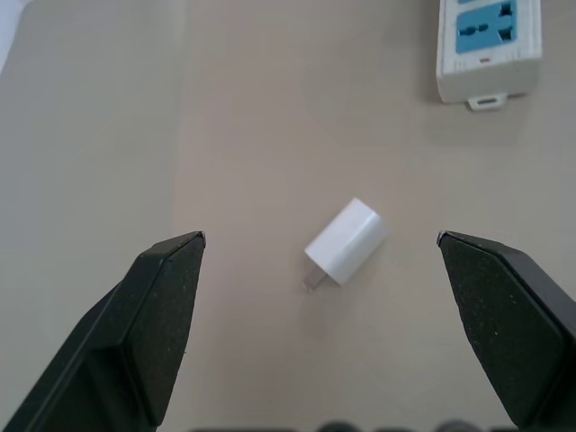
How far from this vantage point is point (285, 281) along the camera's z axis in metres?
0.240

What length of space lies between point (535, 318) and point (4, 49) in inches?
34.26

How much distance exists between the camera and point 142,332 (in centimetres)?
6.3

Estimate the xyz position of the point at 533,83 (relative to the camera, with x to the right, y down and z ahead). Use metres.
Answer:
(0.149, -0.082, 0.215)

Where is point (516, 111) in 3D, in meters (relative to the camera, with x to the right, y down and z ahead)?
(0.146, -0.068, 0.226)

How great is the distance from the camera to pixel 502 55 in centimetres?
20.6

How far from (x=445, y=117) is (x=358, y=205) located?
100 mm

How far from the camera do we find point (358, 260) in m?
0.217

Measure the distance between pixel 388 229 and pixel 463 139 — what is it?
0.256 ft

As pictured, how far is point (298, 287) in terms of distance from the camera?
23.5cm

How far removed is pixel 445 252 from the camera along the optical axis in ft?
0.332

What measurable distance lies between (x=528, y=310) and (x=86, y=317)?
0.081 meters

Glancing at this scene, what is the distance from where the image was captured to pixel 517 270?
0.071 meters

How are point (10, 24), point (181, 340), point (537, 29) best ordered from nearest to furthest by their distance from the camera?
point (181, 340) < point (537, 29) < point (10, 24)

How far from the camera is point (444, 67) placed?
0.741 ft

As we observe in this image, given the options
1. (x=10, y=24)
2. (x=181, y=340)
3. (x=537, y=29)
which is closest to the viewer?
(x=181, y=340)

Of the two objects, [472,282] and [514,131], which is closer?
[472,282]

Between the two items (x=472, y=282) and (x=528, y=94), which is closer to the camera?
(x=472, y=282)

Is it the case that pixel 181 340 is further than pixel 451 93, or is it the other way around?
pixel 451 93

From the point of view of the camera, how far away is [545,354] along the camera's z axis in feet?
0.201

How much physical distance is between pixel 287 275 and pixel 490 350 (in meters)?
0.170

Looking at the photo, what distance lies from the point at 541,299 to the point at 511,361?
0.050 feet

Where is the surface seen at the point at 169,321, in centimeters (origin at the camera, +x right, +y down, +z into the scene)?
(-2.5, 2.2, 7.4)
